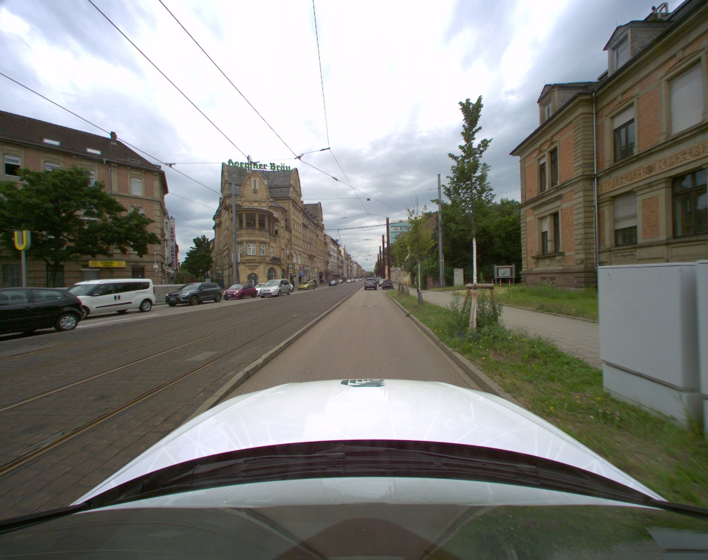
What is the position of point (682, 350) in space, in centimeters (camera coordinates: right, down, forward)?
(284, 62, 232)

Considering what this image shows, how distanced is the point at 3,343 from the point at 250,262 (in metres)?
34.3

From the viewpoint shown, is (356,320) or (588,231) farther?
(588,231)

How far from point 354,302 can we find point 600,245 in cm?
1450

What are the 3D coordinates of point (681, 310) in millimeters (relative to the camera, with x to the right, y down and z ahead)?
(2826, 280, 2321)

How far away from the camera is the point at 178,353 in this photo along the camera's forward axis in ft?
17.5

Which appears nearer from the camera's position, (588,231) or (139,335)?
(139,335)

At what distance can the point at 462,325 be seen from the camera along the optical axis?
20.3ft

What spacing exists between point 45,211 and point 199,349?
1029 inches

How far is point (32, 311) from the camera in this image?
7.62 metres

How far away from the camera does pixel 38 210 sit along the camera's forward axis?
20266 millimetres

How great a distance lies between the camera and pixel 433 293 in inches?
947

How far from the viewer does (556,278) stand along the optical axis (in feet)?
55.8

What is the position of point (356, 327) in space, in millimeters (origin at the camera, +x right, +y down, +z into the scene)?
(-93, 1568, 8485)

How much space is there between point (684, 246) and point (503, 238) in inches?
759

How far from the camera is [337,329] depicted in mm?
8161

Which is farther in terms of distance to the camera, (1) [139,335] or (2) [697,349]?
(1) [139,335]

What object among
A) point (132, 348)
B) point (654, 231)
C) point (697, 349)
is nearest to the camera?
point (697, 349)

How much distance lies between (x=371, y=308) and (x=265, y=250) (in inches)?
1254

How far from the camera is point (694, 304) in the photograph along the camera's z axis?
218 centimetres

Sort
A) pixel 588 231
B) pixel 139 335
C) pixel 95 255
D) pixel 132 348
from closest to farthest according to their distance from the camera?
pixel 132 348 < pixel 139 335 < pixel 588 231 < pixel 95 255

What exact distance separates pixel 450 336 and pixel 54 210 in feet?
103

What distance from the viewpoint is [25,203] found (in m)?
19.7
